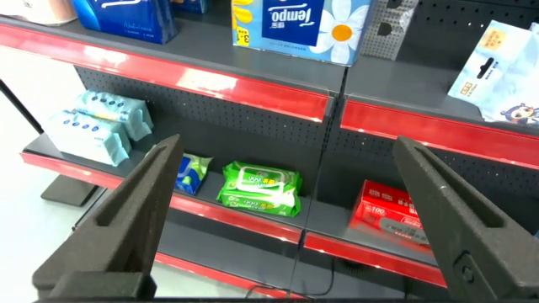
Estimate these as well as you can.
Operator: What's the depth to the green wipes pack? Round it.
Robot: 65 centimetres
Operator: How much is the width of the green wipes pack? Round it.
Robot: 11 centimetres
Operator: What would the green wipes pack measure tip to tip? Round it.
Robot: 18 centimetres
